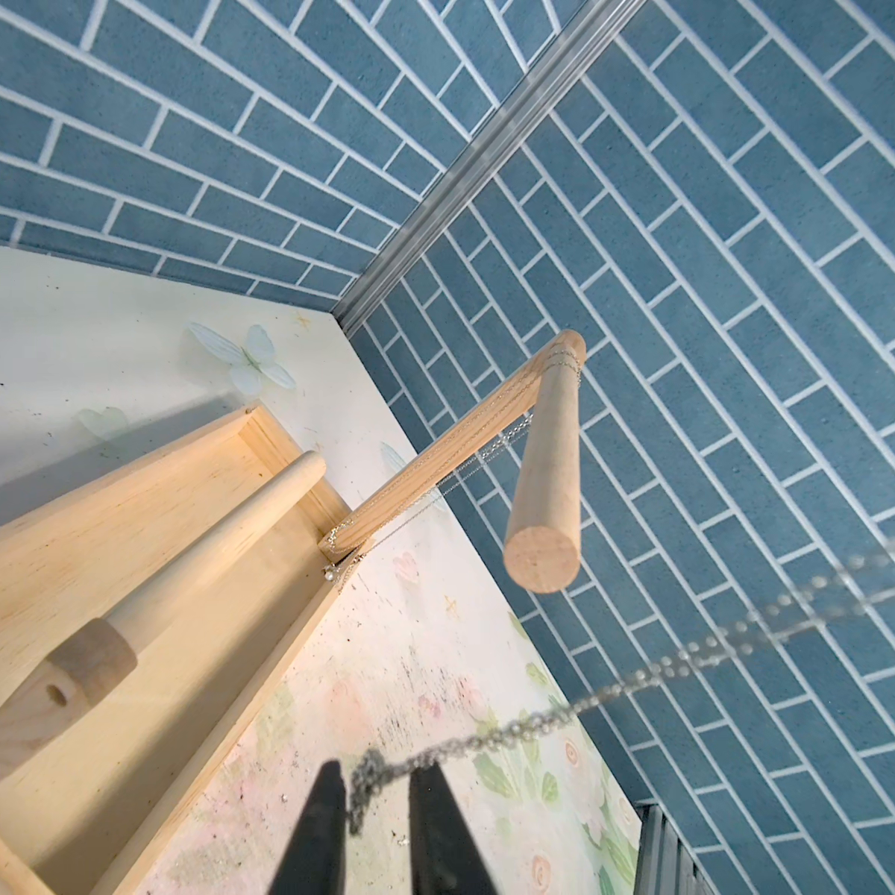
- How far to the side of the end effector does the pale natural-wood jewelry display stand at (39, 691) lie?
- 3.4 inches left
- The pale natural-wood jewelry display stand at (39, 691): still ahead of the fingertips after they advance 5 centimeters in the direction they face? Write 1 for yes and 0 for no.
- 0
